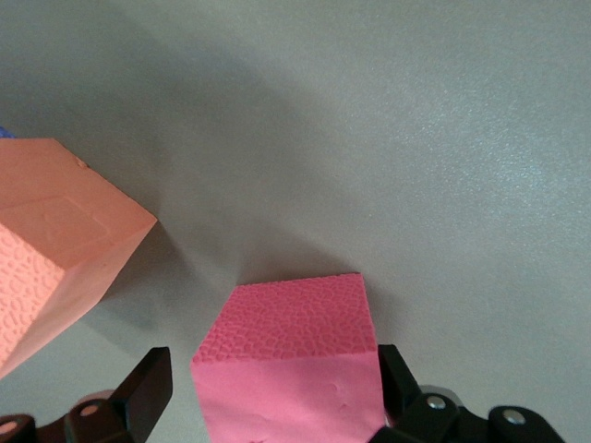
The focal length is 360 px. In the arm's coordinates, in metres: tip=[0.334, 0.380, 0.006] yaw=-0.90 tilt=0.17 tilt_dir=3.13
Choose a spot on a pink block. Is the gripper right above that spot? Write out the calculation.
Pink block: at (286, 366)
Spot straight below the gripper: (274, 352)
Error right in the image ≈ 0.013 m
Error up in the image ≈ 0.027 m, after correcting for the viewing angle (in raw pixels, the point is below the landing spot)
Image right, in the arm's axes = (cos(yaw), sin(yaw)) = (cos(-0.90), sin(-0.90)) = (0.622, -0.783)
Image up, in the arm's axes = (-sin(yaw), cos(yaw)) = (0.783, 0.622)
Move = error right × image right + error up × image up = 0.013 × (0.622, -0.783) + 0.027 × (0.783, 0.622) = (0.029, 0.007) m
Goal = tip + move = (0.334, 0.380) + (0.029, 0.007) = (0.363, 0.387) m
Length of the move = √(0.029² + 0.007²) = 0.030 m
Lined up (within 0.02 m)? 0.030 ≥ 0.02, so no
